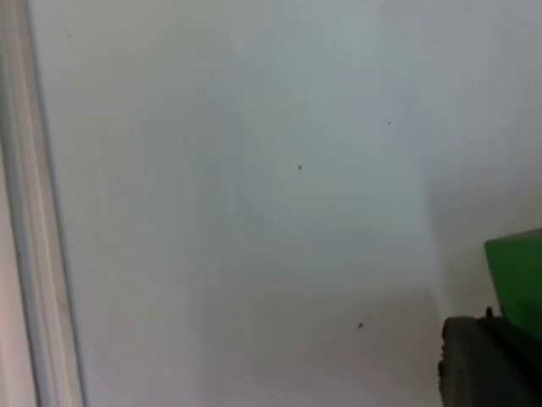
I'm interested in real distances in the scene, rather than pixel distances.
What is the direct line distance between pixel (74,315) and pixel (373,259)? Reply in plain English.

Going straight from pixel (74,315) to pixel (373,259) covers 82 mm.

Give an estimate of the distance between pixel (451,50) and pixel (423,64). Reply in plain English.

Going straight from pixel (451,50) to pixel (423,64) covers 10 mm.

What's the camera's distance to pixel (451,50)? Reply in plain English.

Measured from the camera, pixel (451,50) is 158 mm away.

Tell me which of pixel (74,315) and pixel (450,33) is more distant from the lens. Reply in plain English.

Between pixel (74,315) and pixel (450,33), the more distant from the lens is pixel (450,33).

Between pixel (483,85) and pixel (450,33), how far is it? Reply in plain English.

distance from pixel (450,33) to pixel (483,85) is roughly 19 mm

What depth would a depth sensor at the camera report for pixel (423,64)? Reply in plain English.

The estimated depth of pixel (423,64) from the camera is 156 mm.

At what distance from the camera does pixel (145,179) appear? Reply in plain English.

The depth of pixel (145,179) is 143 mm.

